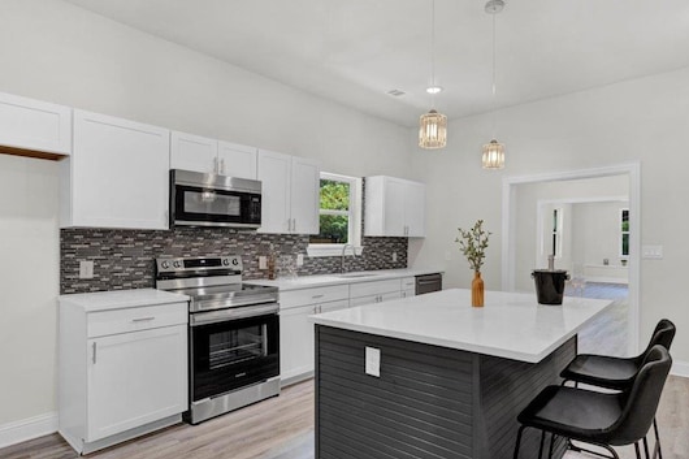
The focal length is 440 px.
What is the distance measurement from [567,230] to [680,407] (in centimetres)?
975

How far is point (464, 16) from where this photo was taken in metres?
3.27

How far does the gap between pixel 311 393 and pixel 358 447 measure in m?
1.74

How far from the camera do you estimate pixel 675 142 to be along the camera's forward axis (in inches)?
165

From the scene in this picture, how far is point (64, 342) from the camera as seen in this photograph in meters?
3.02

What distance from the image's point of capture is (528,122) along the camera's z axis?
5.23 meters

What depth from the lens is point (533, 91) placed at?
4.85 metres

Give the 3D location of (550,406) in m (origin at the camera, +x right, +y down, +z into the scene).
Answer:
(0.88, 0.75, 1.80)

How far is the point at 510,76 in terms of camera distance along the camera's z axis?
4.41 meters

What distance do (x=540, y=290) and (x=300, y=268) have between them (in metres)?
2.76

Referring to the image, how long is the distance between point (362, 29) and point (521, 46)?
140cm

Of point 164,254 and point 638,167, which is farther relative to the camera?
point 638,167

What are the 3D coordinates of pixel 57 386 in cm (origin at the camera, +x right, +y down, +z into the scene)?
(-198, 109, 308)

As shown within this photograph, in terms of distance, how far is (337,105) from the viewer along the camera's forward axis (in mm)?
5331

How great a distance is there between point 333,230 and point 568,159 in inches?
112

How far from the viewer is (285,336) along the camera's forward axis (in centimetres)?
381

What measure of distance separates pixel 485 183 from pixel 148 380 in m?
4.43

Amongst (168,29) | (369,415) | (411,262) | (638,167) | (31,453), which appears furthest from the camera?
(411,262)

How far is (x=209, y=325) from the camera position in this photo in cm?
321

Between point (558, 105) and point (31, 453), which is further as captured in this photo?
point (558, 105)

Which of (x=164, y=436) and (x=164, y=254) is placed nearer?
(x=164, y=436)

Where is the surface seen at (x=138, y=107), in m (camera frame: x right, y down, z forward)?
(-1.62, -0.96, 3.57)

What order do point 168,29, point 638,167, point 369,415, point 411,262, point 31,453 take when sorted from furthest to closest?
point 411,262, point 638,167, point 168,29, point 31,453, point 369,415
